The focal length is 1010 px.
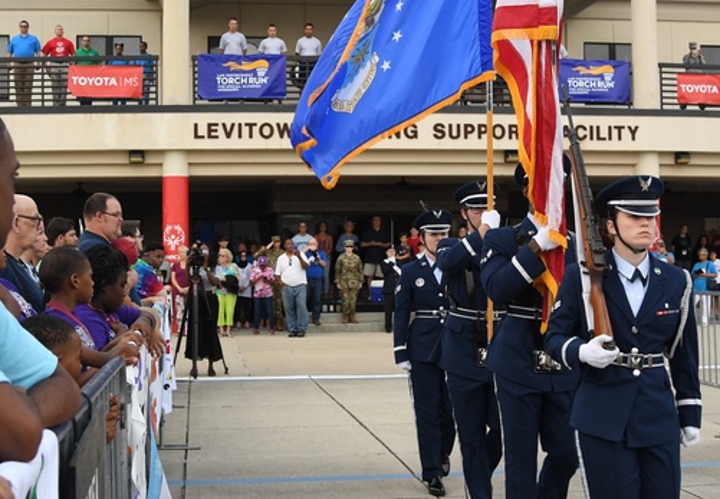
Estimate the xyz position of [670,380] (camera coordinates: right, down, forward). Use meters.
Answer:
(1.44, 0.61, 4.88)

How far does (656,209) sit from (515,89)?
1.78 metres

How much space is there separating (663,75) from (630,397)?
847 inches

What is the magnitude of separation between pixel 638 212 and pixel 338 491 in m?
3.55

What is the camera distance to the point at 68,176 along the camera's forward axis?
66.7 ft

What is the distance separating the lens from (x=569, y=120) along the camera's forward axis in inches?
187

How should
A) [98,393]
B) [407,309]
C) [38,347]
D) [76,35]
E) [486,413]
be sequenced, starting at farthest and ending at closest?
[76,35]
[407,309]
[486,413]
[98,393]
[38,347]

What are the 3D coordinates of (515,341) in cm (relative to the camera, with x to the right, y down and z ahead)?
(89, 53, 598)

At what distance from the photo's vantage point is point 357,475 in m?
7.94

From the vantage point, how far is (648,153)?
868 inches

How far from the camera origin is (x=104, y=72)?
771 inches

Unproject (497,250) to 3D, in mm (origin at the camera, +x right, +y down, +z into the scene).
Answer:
(803, 7, 6044)

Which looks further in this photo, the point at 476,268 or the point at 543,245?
the point at 476,268

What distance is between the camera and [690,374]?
5.03 m

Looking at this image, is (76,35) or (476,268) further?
(76,35)

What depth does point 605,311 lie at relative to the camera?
479cm

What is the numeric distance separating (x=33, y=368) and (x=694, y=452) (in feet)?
25.0

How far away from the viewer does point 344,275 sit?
2143 centimetres

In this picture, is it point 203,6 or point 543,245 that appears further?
point 203,6

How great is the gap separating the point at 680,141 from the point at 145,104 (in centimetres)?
1132

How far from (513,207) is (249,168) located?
23.7 ft

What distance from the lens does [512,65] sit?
256 inches

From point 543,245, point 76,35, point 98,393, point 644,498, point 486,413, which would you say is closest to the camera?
point 98,393
